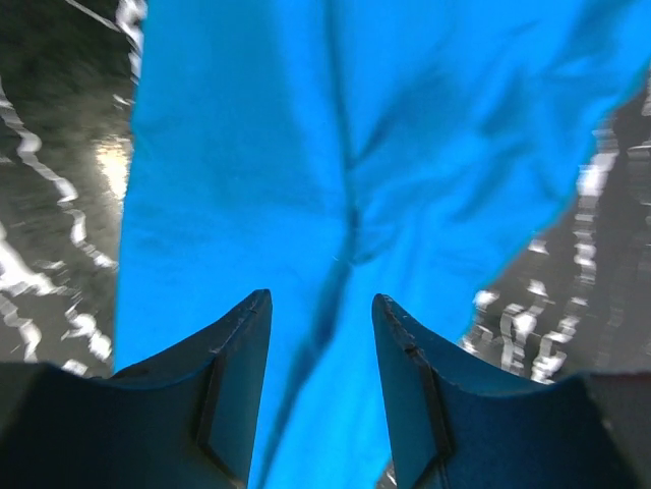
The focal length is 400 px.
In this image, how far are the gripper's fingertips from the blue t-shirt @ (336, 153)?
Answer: Looks like 2.8 inches.
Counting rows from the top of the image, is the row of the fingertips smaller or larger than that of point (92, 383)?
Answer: The row number is smaller for the fingertips.
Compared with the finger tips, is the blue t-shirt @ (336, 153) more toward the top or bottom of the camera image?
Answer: The blue t-shirt @ (336, 153) is closer to the top edge than the finger tips.
